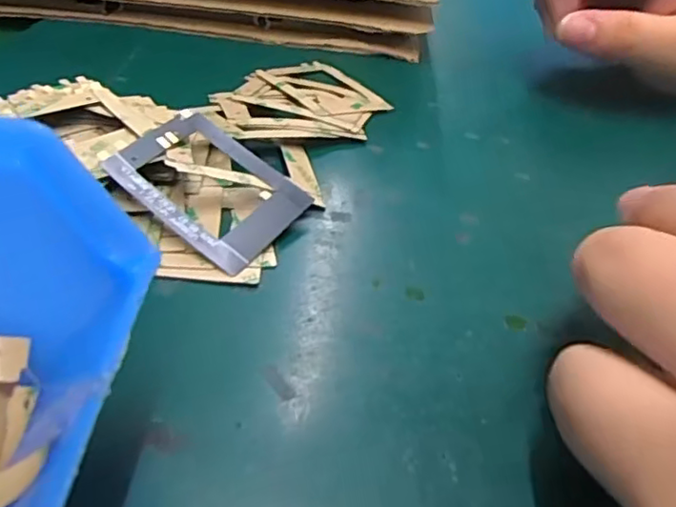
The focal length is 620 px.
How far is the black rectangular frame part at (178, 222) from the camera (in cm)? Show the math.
Opposite edges: (140, 136), (274, 241)
Physical size ≈ 5.1 cm
Size in the image = √((274 - 140)² + (241 - 136)²) = 170 px
Distance from the camera = focal length · physical size / size in the image = 620 · 5.1 / 170 = 18.6 cm
